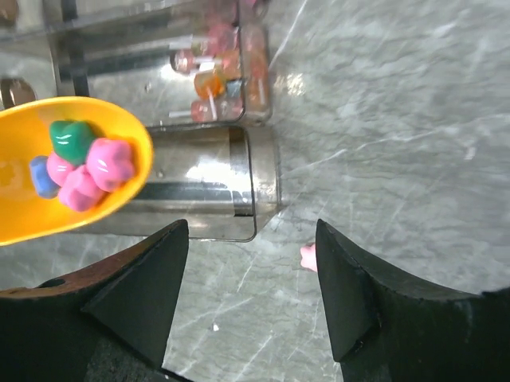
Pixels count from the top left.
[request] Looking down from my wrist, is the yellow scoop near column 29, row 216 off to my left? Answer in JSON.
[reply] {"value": true}
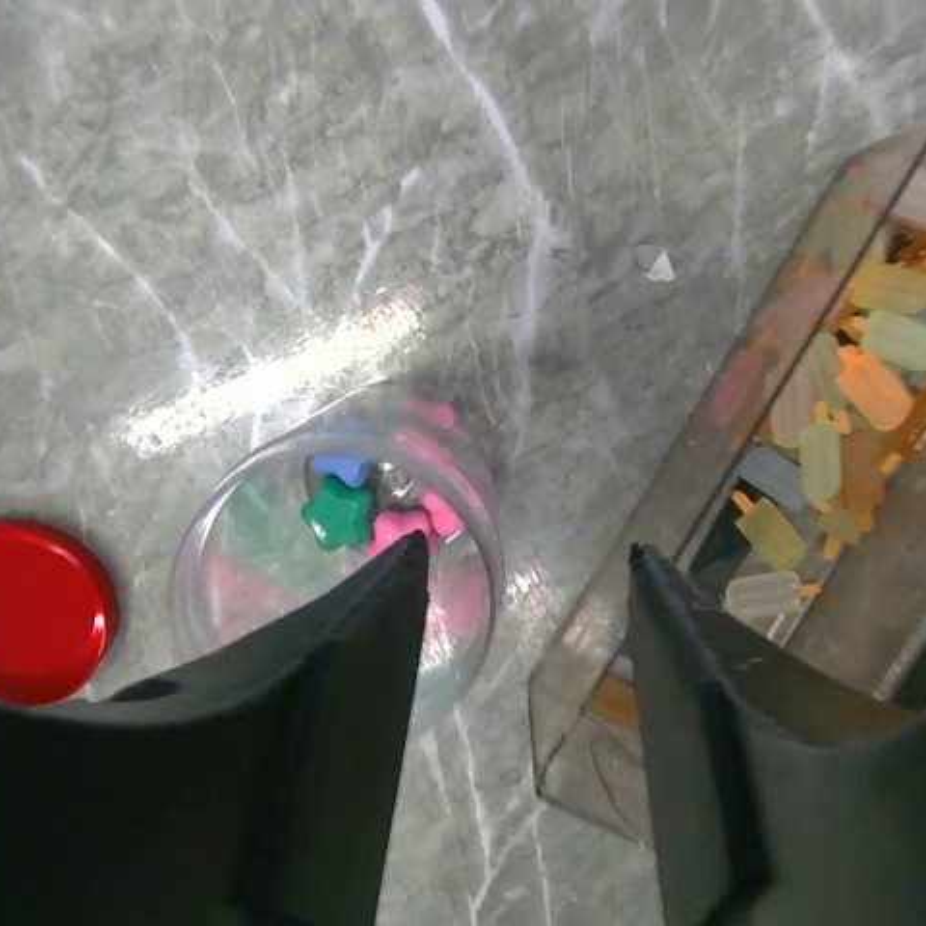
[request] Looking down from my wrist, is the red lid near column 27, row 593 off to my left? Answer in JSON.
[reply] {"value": true}
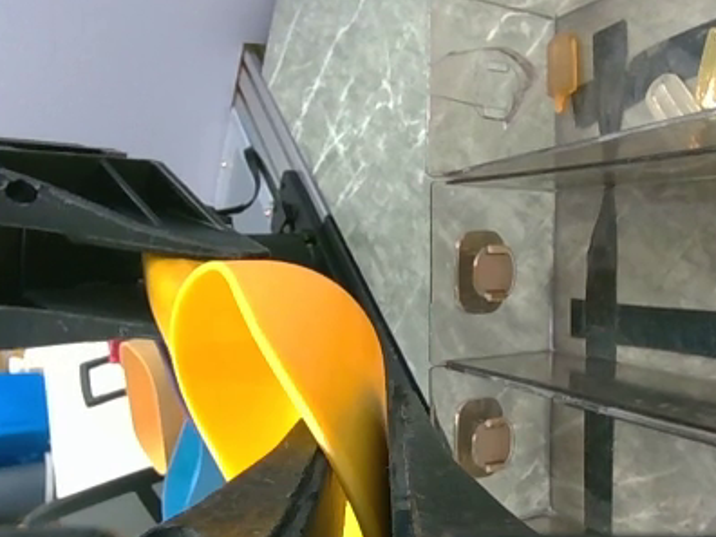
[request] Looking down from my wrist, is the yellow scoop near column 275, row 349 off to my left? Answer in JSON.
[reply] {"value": true}
